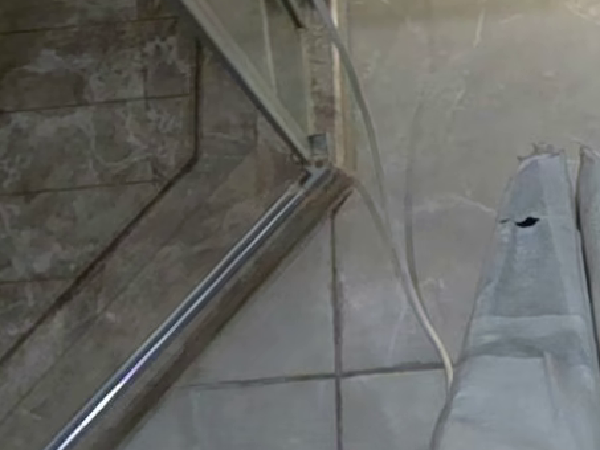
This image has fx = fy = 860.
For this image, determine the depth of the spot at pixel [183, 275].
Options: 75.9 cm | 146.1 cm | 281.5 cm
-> 75.9 cm
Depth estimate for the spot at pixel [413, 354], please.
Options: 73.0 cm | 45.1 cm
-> 73.0 cm
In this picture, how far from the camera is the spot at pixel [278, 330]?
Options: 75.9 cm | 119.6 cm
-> 75.9 cm
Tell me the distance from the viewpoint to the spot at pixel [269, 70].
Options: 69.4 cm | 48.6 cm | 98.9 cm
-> 69.4 cm
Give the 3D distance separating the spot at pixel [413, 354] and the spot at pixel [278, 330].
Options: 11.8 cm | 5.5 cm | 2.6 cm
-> 11.8 cm
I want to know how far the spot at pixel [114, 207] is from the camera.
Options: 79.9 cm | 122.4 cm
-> 79.9 cm
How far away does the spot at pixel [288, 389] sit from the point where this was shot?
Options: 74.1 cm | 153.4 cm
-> 74.1 cm
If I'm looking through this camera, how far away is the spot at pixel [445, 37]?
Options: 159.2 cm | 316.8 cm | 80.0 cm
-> 80.0 cm
